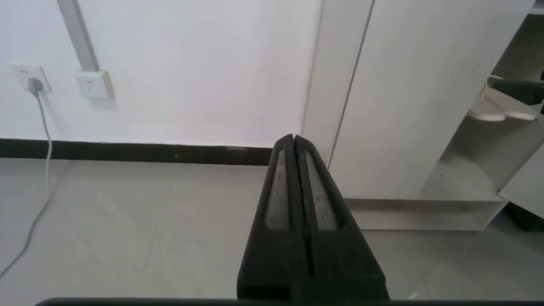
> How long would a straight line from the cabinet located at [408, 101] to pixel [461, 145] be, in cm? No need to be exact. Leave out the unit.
36
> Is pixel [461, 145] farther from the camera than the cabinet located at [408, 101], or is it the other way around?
pixel [461, 145]
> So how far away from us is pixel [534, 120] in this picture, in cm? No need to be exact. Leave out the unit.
48
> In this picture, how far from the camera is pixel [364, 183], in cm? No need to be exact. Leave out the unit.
49
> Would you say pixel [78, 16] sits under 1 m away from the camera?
yep
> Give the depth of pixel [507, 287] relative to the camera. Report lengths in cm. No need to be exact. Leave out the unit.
54
